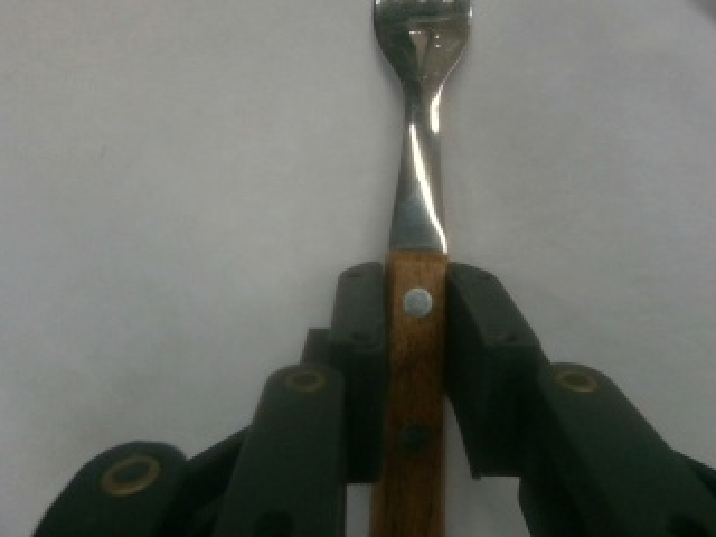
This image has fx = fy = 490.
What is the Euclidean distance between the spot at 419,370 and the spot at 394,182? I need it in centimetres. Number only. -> 5.0
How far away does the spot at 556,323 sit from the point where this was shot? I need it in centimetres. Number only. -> 11.3
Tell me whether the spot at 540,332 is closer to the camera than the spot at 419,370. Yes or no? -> no
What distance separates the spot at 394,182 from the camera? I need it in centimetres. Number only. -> 11.8
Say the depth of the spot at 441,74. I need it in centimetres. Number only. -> 11.7
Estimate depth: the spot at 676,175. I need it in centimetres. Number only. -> 11.6
